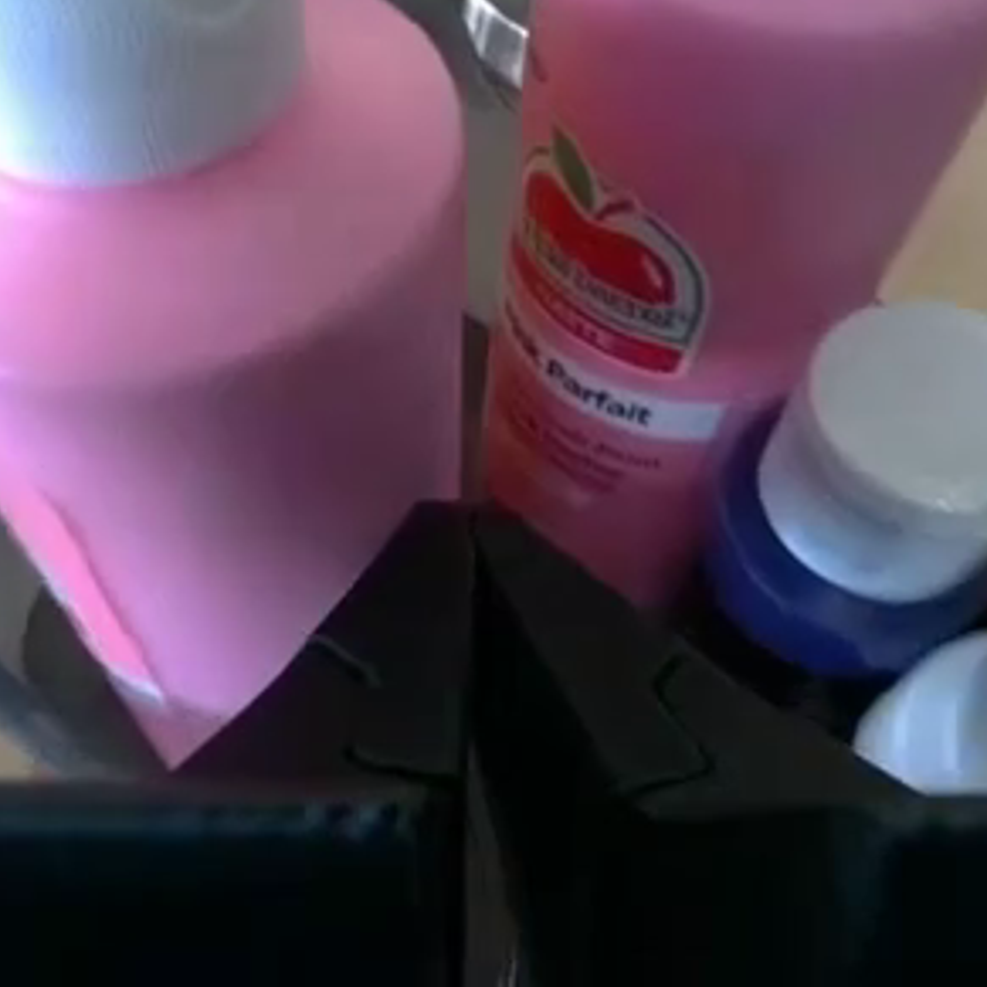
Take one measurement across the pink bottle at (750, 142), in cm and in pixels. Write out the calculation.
Real size ≈ 4.5 cm
Endpoints: (537, 19), (904, 231)
Size in pixels = √((904 - 537)² + (231 - 19)²) = 424 px
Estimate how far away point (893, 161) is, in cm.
10.6
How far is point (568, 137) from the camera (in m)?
0.116
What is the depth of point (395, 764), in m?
0.060
